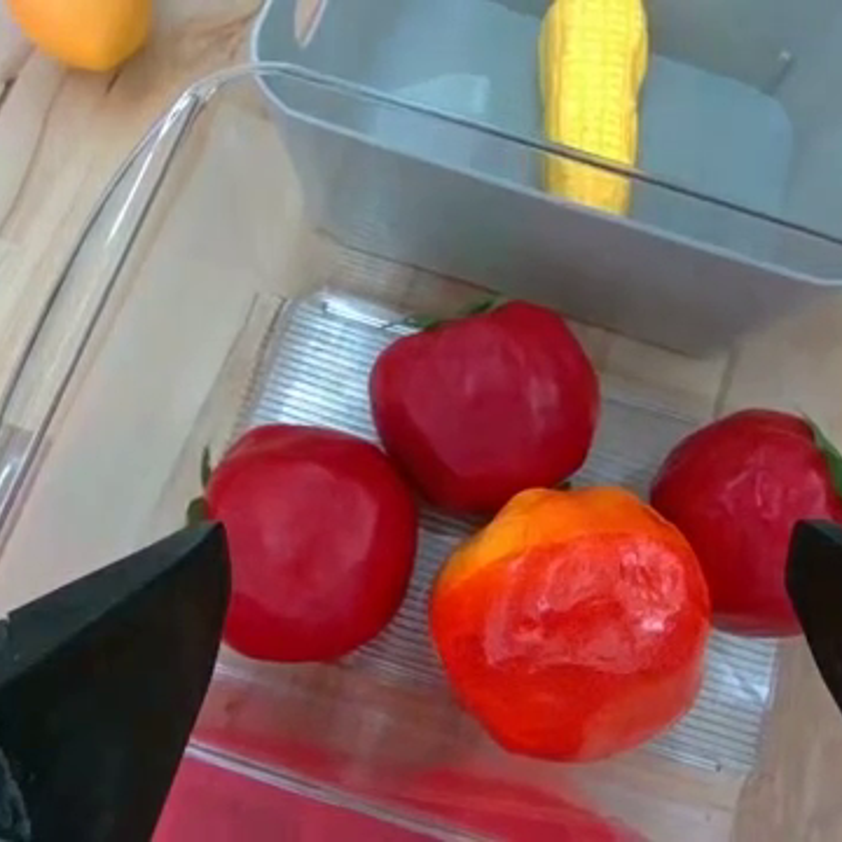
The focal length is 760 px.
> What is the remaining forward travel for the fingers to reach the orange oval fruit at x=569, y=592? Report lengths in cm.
6.3 centimetres
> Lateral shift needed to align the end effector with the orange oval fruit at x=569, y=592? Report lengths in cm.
2.1 centimetres right
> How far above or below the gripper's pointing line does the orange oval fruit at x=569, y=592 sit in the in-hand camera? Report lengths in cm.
4.5 centimetres down
